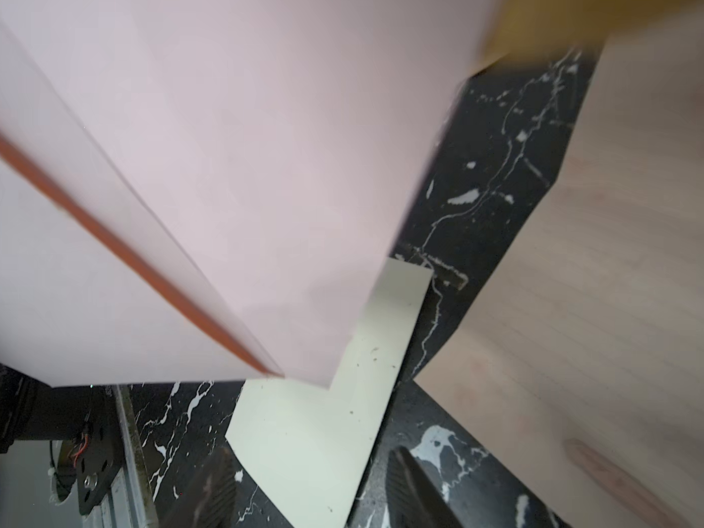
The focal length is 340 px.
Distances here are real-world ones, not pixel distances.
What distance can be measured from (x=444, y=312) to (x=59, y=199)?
0.501 ft

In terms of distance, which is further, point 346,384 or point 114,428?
point 114,428

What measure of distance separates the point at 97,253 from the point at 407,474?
0.083 meters

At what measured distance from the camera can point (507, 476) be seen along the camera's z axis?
0.136m

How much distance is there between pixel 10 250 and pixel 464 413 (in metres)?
0.159

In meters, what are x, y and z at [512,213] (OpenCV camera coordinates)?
(0.073, -0.022, 0.167)

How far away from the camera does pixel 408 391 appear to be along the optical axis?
167 mm

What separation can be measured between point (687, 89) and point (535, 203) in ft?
0.197

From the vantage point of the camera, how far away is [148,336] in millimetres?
91

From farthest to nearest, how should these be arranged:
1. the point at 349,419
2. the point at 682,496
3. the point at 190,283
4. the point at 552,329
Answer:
the point at 349,419 > the point at 552,329 > the point at 682,496 > the point at 190,283

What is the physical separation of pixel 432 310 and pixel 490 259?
3.4 cm

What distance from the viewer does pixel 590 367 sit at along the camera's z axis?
0.438 feet

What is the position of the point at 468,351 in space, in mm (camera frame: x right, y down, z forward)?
(50, 36, 157)

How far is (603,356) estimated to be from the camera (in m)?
0.133

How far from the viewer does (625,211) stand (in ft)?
0.471

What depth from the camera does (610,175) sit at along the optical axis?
0.495 ft

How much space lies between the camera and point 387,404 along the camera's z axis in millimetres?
170

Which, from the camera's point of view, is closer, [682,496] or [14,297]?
[14,297]

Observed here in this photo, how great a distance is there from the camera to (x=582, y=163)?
0.518ft

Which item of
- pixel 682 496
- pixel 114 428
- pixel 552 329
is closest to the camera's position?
pixel 682 496

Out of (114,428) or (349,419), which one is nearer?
(349,419)

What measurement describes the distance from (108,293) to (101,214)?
0.080 ft

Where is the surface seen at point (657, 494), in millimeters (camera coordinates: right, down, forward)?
(92, 66, 115)
